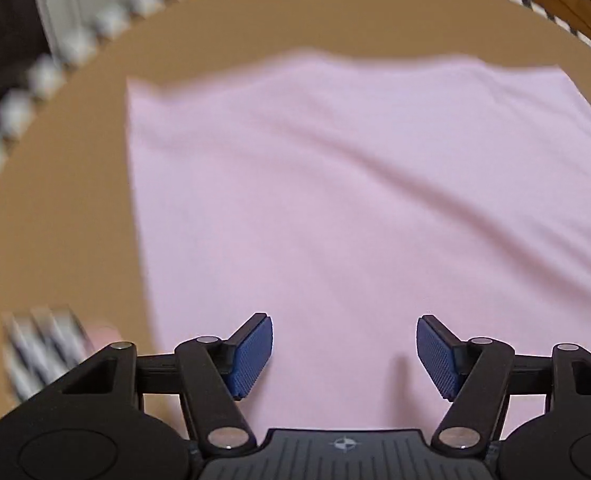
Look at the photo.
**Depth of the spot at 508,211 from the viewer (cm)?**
22.8 centimetres

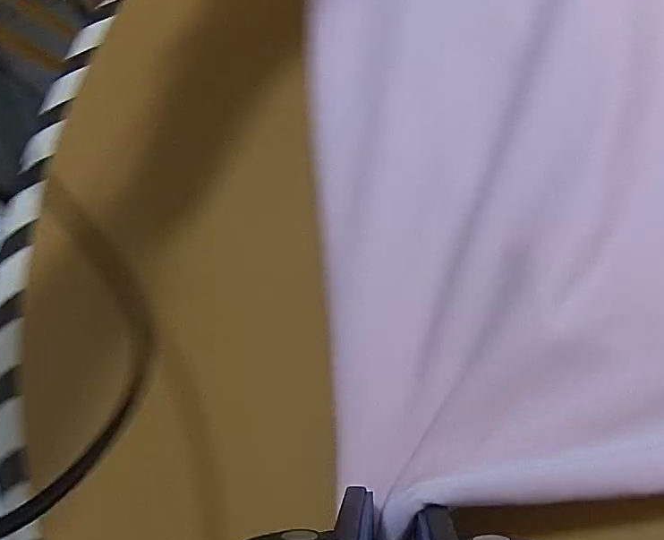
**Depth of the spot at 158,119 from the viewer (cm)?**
30.3 centimetres

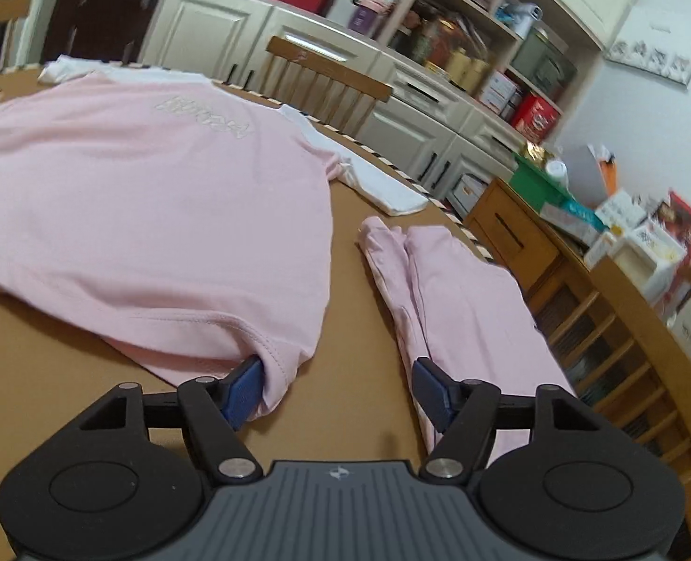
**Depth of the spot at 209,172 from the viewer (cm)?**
27.2 centimetres

